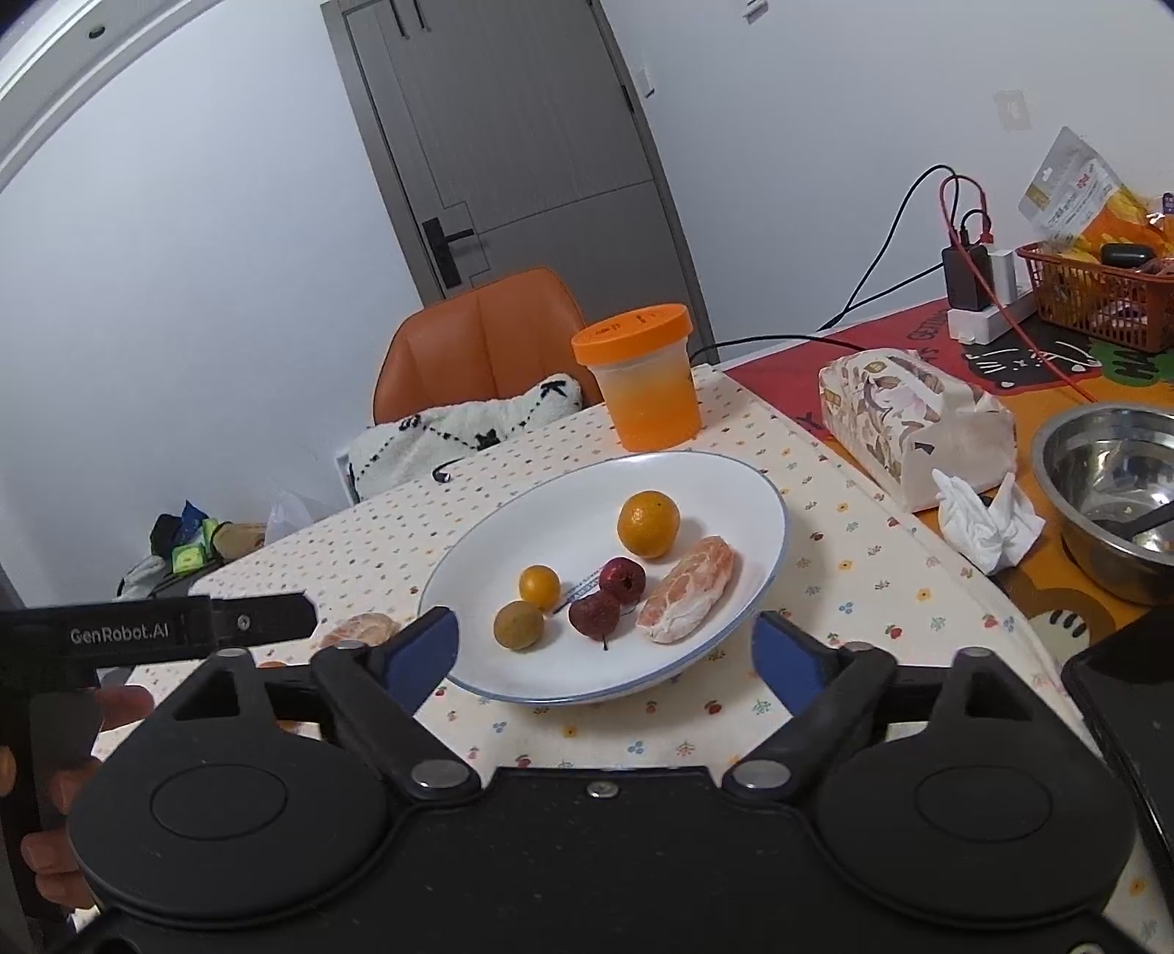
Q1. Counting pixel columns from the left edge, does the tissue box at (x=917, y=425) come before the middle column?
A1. no

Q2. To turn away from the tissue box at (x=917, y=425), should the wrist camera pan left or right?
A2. left

